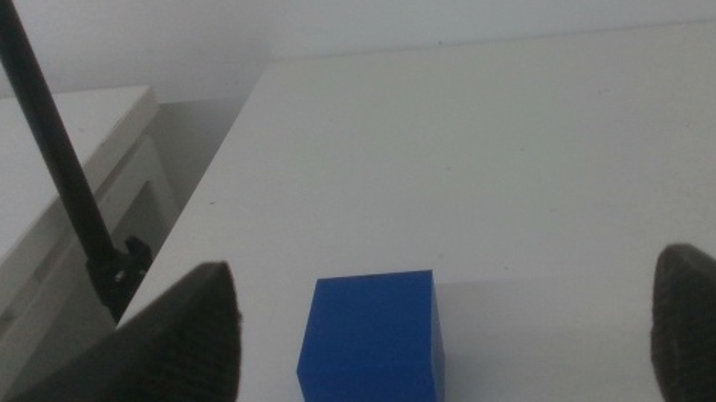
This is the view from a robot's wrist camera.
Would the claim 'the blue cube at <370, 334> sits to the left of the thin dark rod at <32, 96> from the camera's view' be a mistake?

yes

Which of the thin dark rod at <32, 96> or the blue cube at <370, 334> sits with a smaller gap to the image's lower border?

the blue cube

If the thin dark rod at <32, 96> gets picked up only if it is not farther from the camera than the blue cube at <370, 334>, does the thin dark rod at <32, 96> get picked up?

no

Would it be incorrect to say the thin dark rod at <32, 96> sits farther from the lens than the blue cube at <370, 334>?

no

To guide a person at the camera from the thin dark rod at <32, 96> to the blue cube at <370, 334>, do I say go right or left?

right

